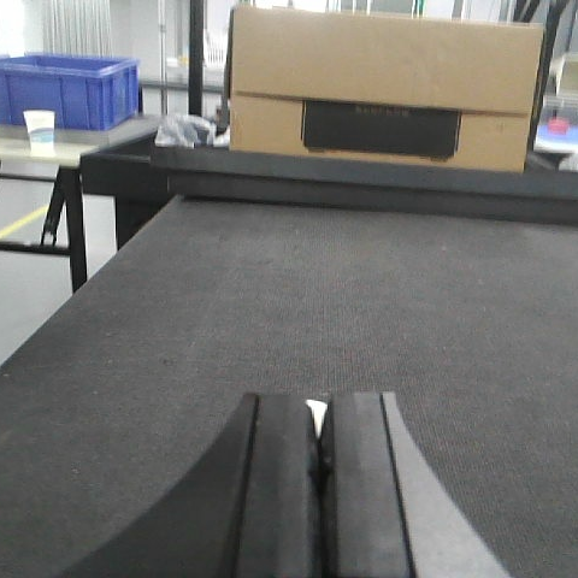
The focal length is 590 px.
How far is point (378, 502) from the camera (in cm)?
8.1
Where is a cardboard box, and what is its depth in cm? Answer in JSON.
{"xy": [383, 83], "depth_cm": 91.7}
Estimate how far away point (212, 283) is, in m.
0.608
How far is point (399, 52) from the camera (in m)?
0.906
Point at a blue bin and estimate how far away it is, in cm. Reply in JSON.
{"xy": [55, 86], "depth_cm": 145.1}
